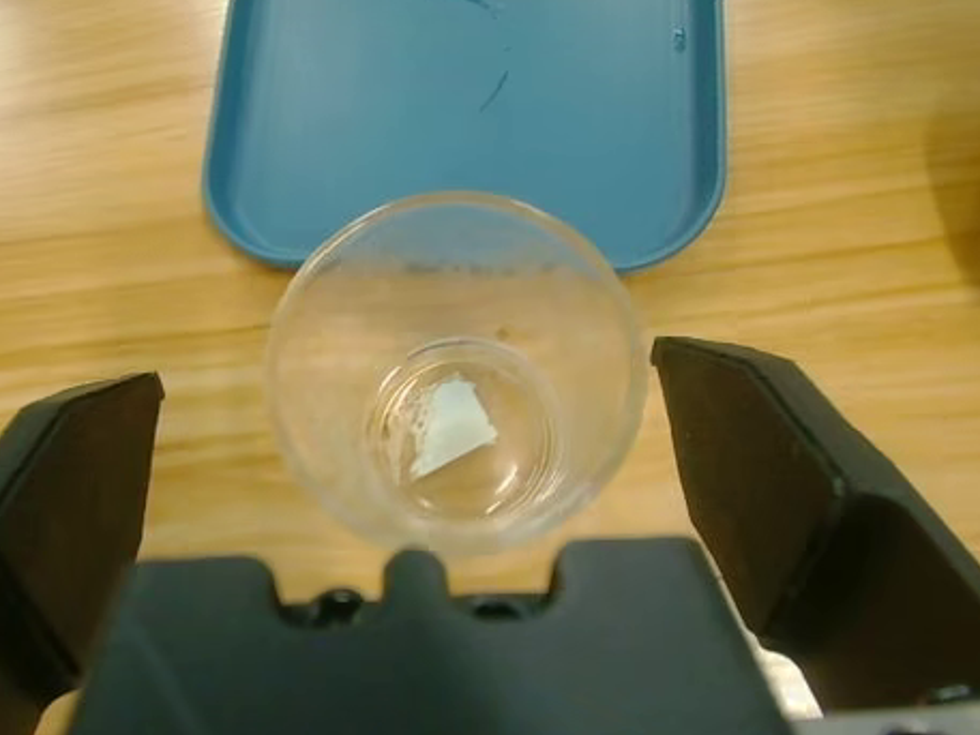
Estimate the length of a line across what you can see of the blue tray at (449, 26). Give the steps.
Physical size ≈ 17.1 cm
Edge pixels: (221, 67), (721, 67)
Apparent size = 721 - 221 = 500 px
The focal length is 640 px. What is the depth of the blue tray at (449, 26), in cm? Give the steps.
Distance = focal length × physical size / apparent size = 640 × 17.1 / 500 = 21.9 cm
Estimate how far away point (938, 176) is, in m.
0.199
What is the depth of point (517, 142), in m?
0.217
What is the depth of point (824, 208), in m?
0.201
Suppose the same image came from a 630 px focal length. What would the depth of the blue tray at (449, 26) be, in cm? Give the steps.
Distance = focal length × physical size / apparent size = 630 × 17.1 / 500 = 21.5 cm
